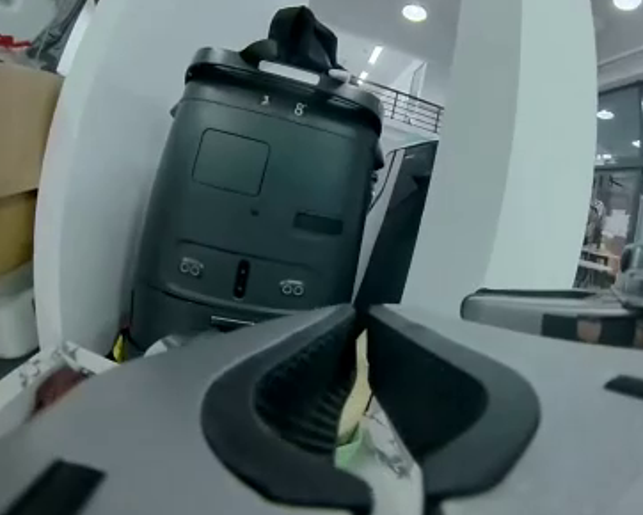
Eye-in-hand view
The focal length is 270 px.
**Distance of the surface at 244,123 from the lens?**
about 0.526 metres

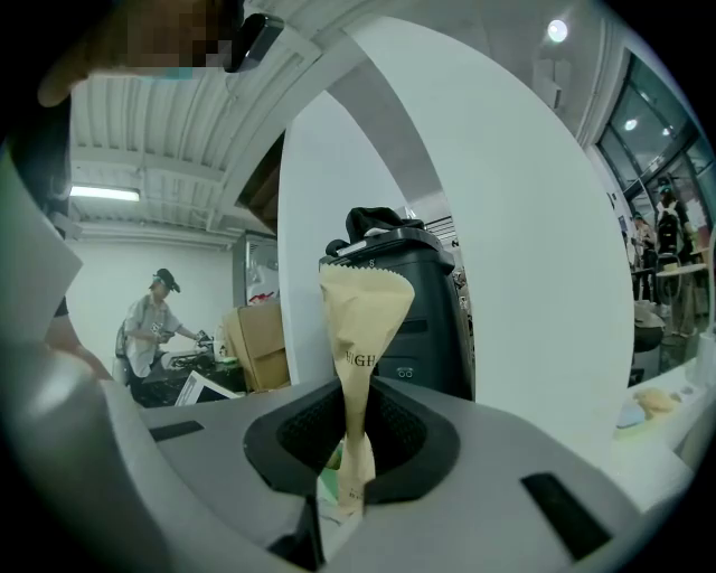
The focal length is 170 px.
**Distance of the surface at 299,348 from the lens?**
about 0.790 metres

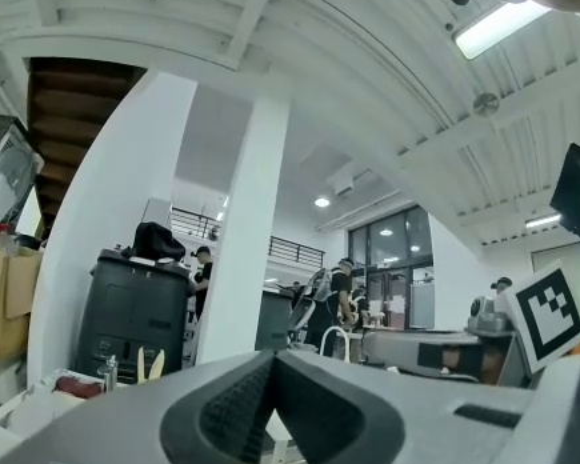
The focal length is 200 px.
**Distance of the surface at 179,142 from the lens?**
about 2.734 metres

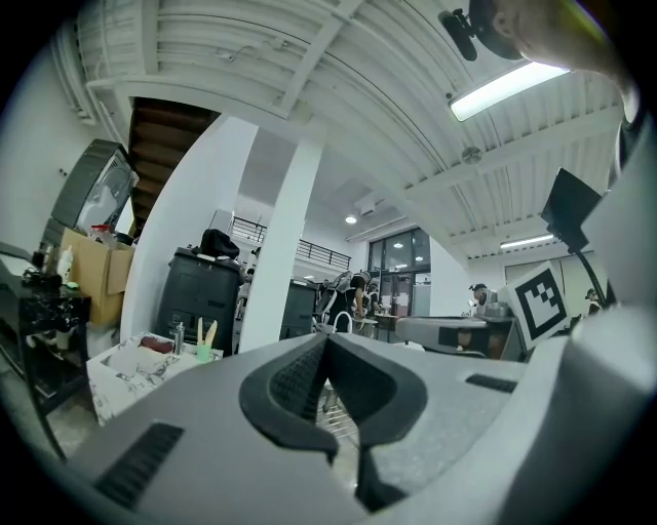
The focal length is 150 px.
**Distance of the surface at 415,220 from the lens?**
about 2.310 metres

